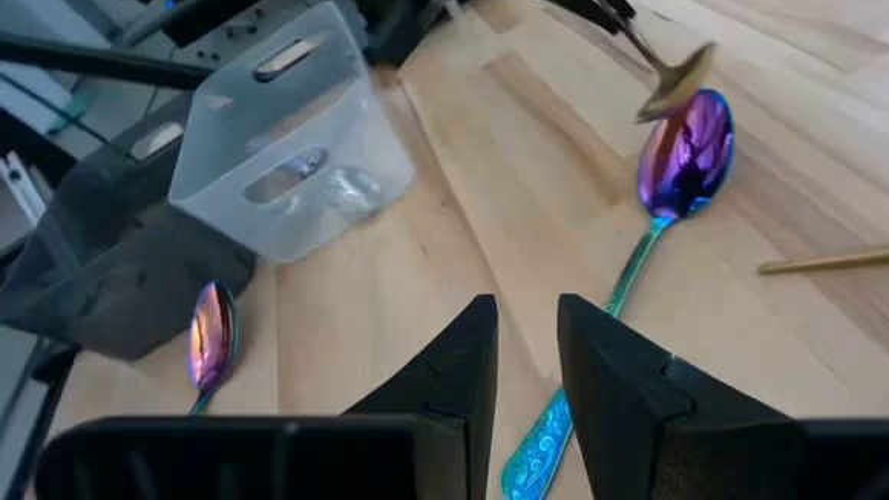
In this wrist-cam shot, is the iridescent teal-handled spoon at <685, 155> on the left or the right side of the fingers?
right

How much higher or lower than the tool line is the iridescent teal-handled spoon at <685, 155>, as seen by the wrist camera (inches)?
up by 0.2

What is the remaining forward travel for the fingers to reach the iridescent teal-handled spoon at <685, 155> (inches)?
5.2

